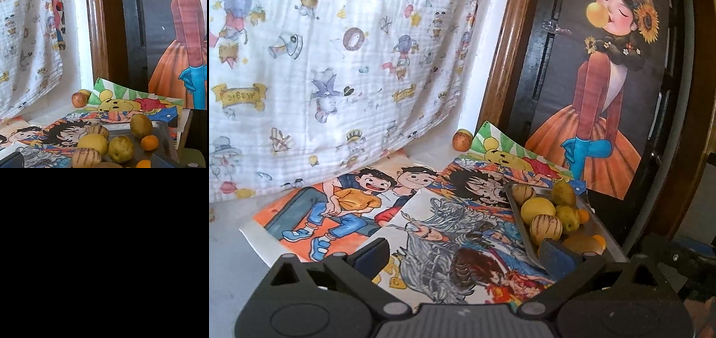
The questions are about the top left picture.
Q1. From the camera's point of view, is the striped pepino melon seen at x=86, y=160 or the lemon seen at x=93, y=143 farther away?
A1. The lemon

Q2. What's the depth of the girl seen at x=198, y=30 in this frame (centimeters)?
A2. Approximately 83.9 cm

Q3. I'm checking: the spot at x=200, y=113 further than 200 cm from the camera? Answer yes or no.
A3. No

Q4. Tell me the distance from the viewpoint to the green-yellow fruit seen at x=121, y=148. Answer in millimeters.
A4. Approximately 331 mm

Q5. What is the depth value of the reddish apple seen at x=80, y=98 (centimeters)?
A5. Approximately 75.1 cm

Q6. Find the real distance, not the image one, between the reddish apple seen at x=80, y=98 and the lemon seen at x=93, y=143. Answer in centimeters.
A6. Approximately 40.8 cm

